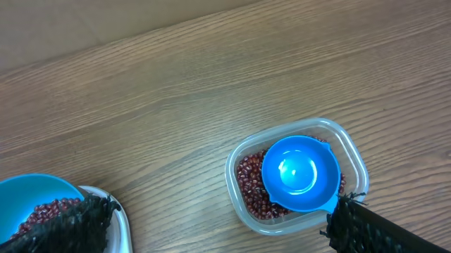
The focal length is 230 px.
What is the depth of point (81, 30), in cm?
40.2
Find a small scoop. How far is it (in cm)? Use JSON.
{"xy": [299, 172], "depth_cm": 29.1}
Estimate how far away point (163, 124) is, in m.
0.375
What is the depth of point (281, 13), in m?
0.441
